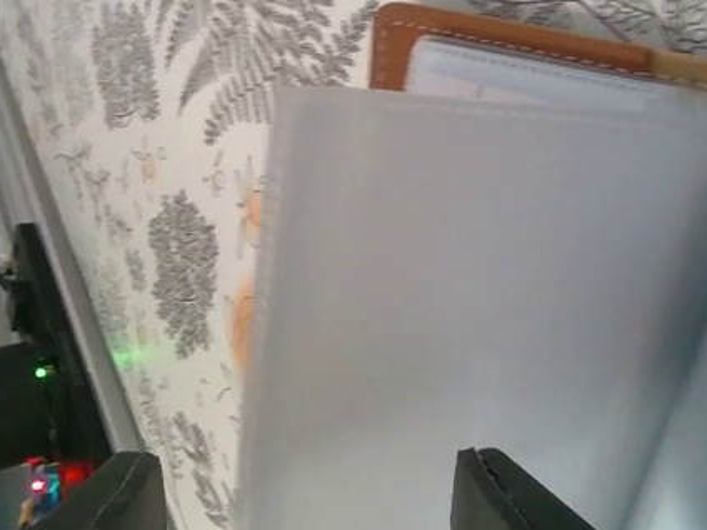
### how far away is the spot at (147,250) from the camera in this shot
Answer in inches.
roughly 11.0 inches

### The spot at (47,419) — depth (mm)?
roughly 349 millimeters

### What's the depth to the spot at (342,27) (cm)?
roughly 16.6 centimeters

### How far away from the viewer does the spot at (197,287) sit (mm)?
roughly 247 millimeters

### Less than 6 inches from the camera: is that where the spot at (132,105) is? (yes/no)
no

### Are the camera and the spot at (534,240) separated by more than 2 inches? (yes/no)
yes

